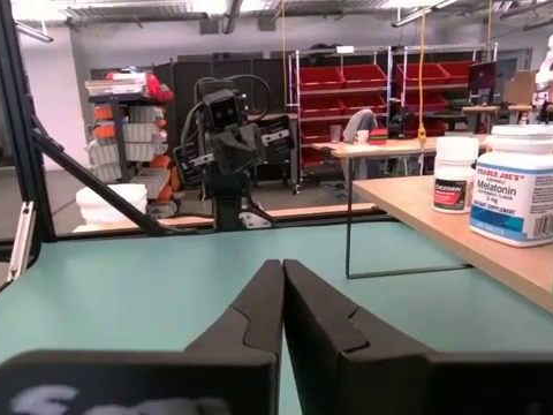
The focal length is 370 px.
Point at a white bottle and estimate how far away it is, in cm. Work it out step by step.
Pixel: (457, 149)
Edge pixels: (450, 212), (458, 137)
Span in pixels = √((458 - 450)² + (212 - 137)²) = 75 px
Real span ≈ 7.1 cm
Depth = focal length × real span / span in pixels = 370 × 7.1 / 75 = 35.0 cm
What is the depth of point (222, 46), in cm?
473.8
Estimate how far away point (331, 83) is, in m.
4.32
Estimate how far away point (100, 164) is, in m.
2.58
